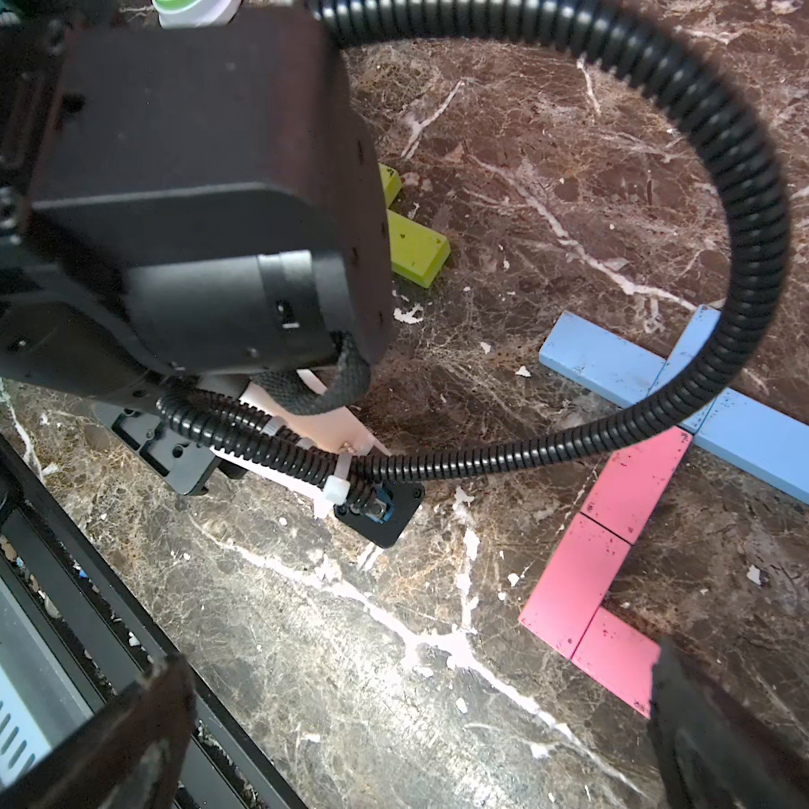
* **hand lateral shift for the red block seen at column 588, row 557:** 3.3 inches to the right.
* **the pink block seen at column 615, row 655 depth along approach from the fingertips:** 3.3 inches.
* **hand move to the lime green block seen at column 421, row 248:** 0.0 inches to the right, 1.8 inches up, 9.7 inches forward.
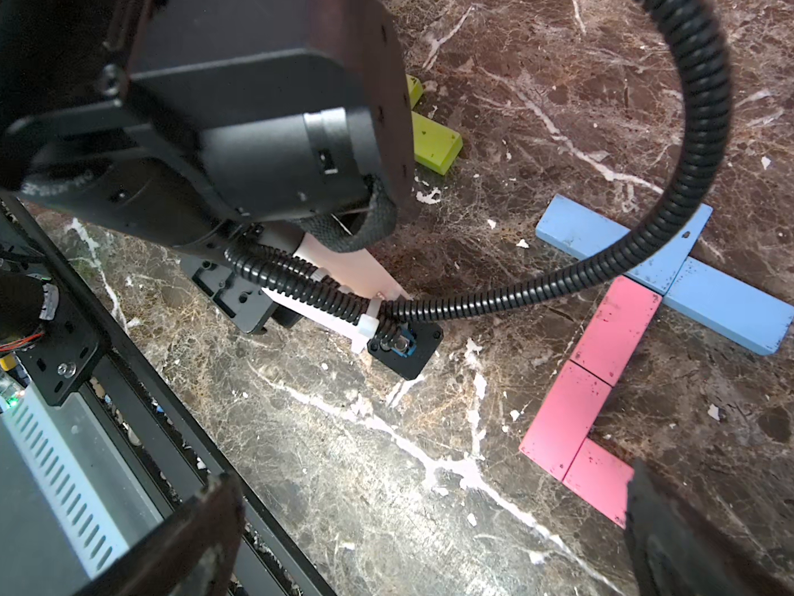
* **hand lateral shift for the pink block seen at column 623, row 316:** 4.6 inches to the right.
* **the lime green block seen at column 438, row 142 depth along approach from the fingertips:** 9.9 inches.
